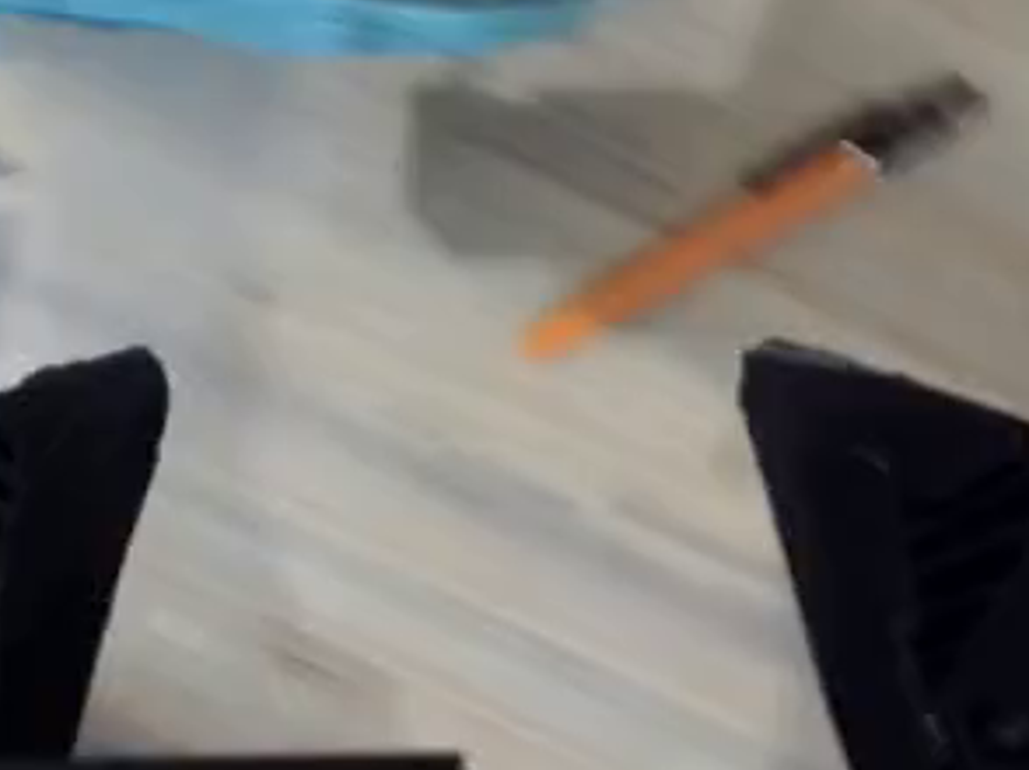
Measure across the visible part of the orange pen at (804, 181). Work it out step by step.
Real size ≈ 14.5 cm
Opposite edges: (527, 349), (968, 84)
Apparent size = √((968 - 527)² + (349 - 84)²) = 514 px
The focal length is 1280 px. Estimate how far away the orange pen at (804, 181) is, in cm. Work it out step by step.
Depth = focal length · real size / apparent size = 1280 · 14.5 / 514 = 36.1 cm
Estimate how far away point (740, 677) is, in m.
0.43
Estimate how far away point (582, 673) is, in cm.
43.7
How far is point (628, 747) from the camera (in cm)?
44.4
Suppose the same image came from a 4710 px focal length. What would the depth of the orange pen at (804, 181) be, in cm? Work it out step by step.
Depth = focal length · real size / apparent size = 4710 · 14.5 / 514 = 132.9 cm
